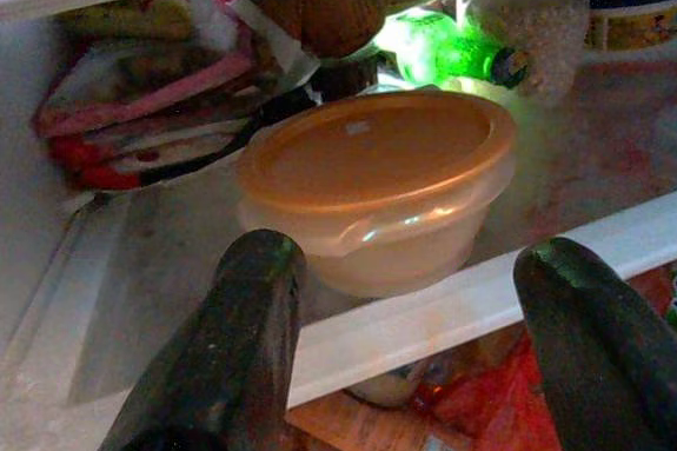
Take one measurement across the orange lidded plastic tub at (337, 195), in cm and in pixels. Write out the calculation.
Actual size: about 11.1 cm
Edges: (240, 199), (502, 190)
Apparent size = sqrt((502 - 240)^2 + (199 - 190)^2) = 262 px
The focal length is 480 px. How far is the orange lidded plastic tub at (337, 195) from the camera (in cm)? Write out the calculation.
Depth = focal length * actual size / apparent size = 480 * 11.1 / 262 = 20.3 cm
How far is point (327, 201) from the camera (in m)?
0.183
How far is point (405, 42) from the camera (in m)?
0.412
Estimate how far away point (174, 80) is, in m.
0.359
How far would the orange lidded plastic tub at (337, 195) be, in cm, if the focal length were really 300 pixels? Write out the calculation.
Depth = focal length * actual size / apparent size = 300 * 11.1 / 262 = 12.7 cm
